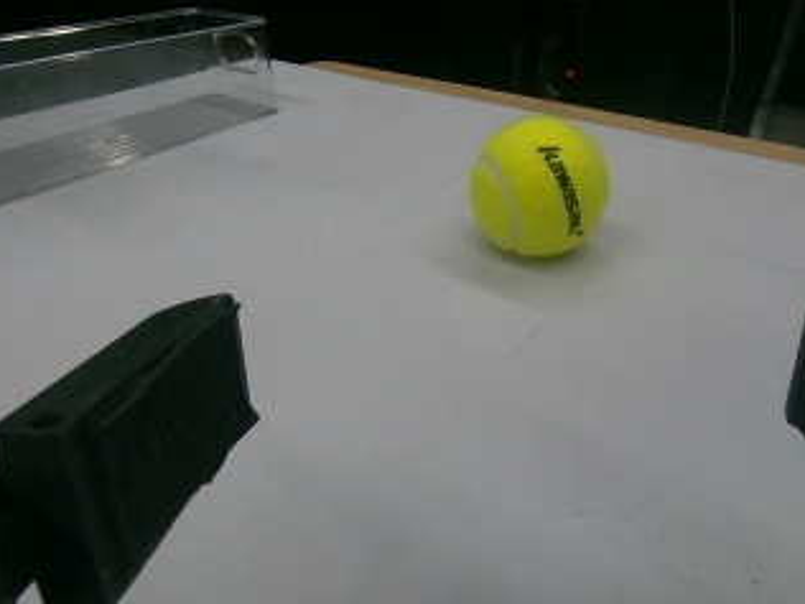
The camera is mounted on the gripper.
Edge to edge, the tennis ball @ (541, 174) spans 0.063 m.
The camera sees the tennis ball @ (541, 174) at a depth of 0.240 m.
